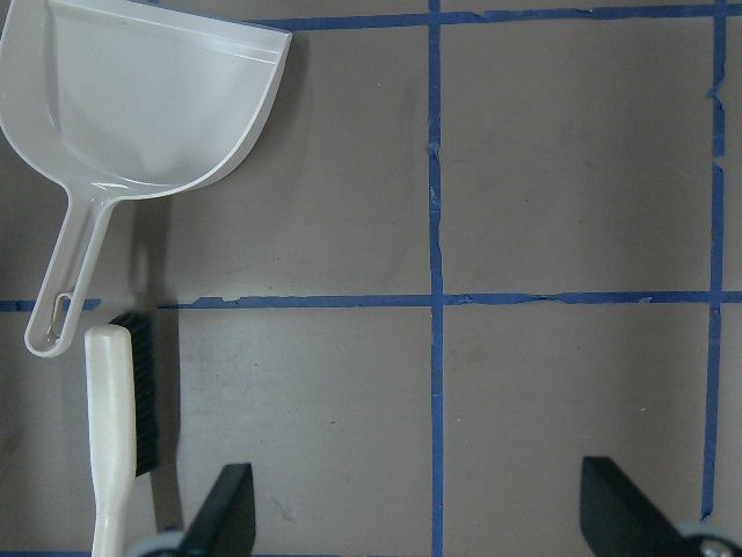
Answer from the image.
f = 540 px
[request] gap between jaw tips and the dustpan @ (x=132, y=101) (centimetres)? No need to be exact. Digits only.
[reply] 43
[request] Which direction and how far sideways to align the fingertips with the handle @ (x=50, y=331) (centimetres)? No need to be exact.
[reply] left: 26
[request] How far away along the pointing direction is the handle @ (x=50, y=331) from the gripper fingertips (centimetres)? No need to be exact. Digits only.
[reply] 24
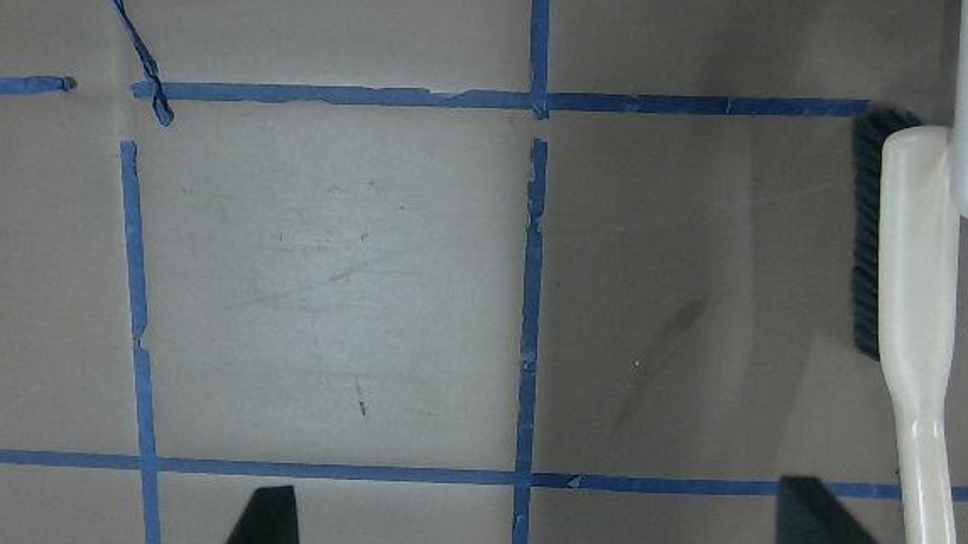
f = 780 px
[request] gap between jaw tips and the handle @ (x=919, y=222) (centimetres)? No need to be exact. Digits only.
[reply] 33
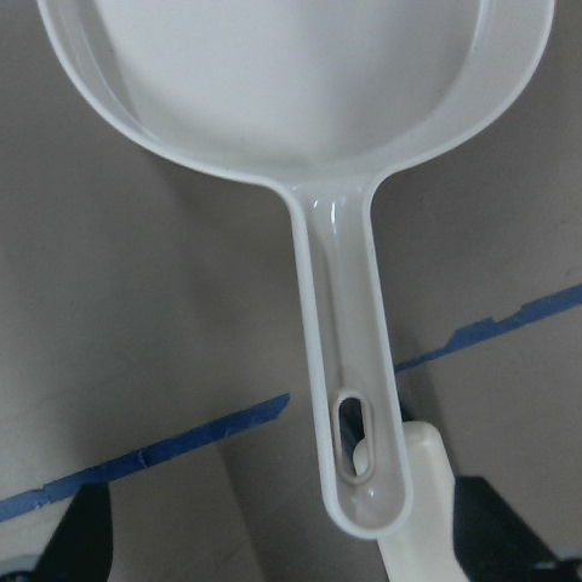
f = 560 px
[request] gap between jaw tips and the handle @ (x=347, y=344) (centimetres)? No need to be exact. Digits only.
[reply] 7
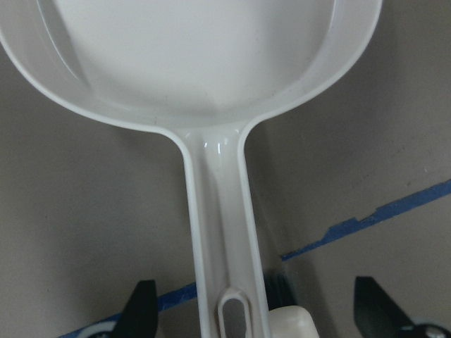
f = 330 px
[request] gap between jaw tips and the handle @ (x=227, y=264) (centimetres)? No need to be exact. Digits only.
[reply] 2
